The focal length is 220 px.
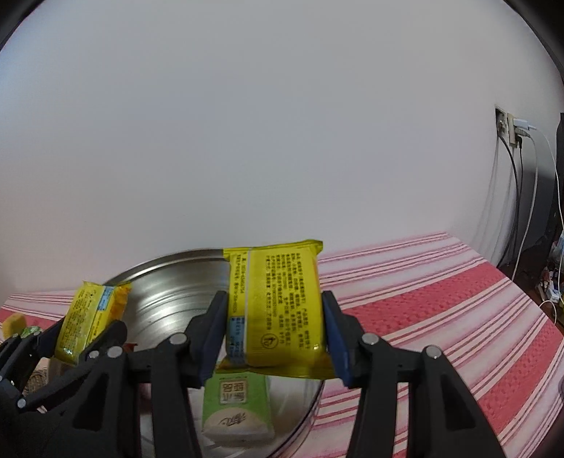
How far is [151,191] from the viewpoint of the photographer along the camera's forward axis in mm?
248

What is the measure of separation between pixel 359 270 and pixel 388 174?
144 millimetres

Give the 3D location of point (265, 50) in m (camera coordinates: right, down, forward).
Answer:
(-0.016, -0.210, 0.199)

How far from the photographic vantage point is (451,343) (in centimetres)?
15.3

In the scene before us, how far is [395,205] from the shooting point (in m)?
0.310

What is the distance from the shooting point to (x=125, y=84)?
0.182 metres

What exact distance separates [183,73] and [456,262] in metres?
0.462

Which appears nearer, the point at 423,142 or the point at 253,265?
the point at 253,265

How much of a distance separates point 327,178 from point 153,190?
0.226m

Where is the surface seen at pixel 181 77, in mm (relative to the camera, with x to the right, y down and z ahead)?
(-115, -181, 197)

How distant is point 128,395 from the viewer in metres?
0.045

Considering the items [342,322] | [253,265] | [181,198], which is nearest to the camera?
[342,322]

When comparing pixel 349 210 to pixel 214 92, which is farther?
pixel 349 210

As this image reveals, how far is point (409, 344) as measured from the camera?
169 mm

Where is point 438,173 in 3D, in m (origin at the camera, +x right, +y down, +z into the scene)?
(0.267, -0.098, 0.301)

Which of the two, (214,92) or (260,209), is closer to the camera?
(214,92)

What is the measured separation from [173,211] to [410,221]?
1.186ft

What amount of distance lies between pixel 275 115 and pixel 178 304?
246 mm

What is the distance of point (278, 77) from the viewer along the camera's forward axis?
0.709ft

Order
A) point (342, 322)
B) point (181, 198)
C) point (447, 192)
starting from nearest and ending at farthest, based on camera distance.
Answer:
point (342, 322) → point (181, 198) → point (447, 192)

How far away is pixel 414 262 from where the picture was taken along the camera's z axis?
0.943 ft

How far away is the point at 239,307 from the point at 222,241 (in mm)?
195

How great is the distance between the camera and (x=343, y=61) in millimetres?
214
